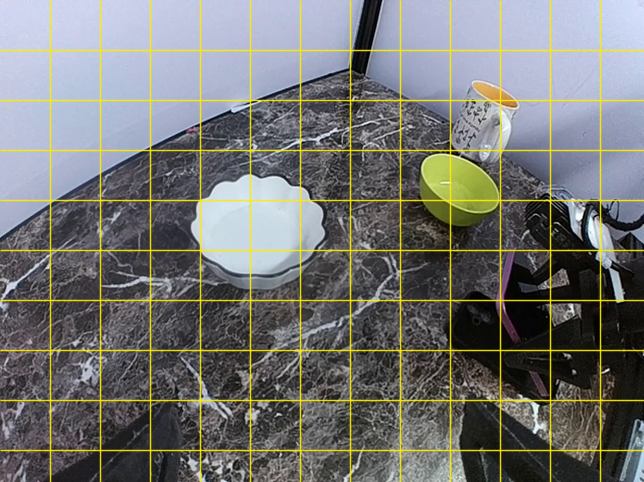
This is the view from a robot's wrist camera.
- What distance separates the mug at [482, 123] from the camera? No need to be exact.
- About 19 inches.
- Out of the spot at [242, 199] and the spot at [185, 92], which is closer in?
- The spot at [242, 199].
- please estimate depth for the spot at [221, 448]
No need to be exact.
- About 10 inches.
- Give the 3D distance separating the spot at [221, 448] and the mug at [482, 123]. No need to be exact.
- About 22 inches.
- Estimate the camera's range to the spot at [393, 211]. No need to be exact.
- About 17 inches.
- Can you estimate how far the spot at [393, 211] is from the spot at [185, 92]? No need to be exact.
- About 14 inches.
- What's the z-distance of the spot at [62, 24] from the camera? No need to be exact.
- About 11 inches.
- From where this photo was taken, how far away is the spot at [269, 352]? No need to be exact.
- About 12 inches.
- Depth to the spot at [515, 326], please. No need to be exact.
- About 9 inches.
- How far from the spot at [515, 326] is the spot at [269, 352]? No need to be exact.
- About 8 inches.
